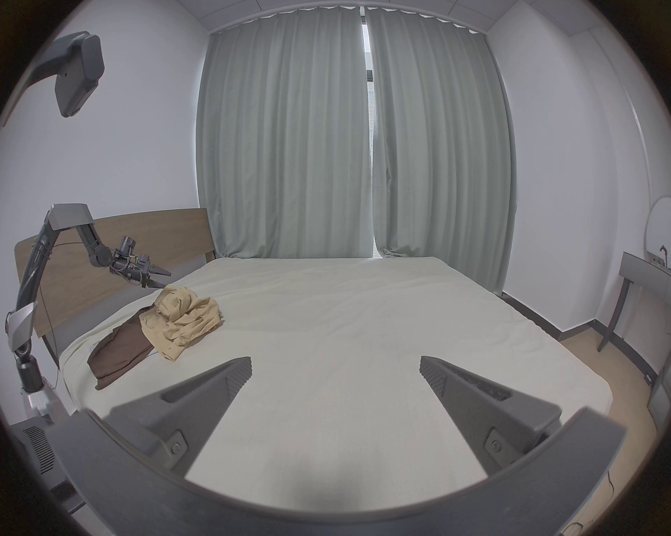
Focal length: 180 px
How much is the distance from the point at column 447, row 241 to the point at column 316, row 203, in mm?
1139 mm
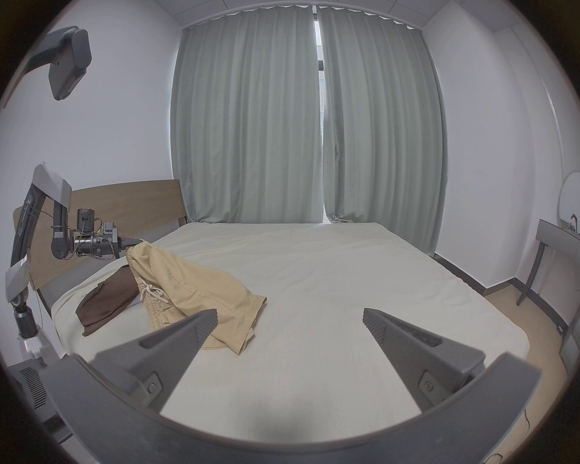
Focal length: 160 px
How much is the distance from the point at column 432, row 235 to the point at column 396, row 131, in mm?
1177 mm
